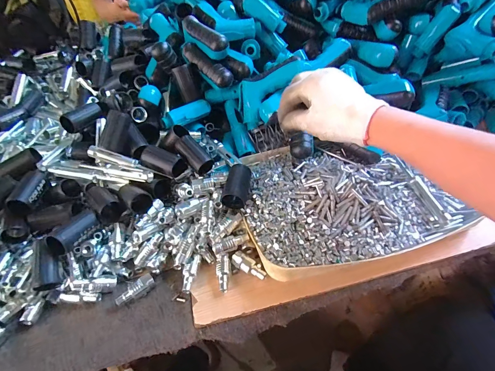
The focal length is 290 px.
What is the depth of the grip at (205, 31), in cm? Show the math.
Opposite edges: (182, 20), (226, 48)
Actual span ≈ 9.1 cm
Apparent span = sqrt((226 - 182)^2 + (48 - 20)^2) = 52 px
Depth = focal length * actual span / apparent span = 290 * 9.1 / 52 = 50.8 cm
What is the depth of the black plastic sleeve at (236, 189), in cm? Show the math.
Opposite edges: (242, 163), (232, 209)
Actual span ≈ 6.7 cm
Apparent span = sqrt((242 - 232)^2 + (209 - 163)^2) = 47 px
Depth = focal length * actual span / apparent span = 290 * 6.7 / 47 = 41.3 cm
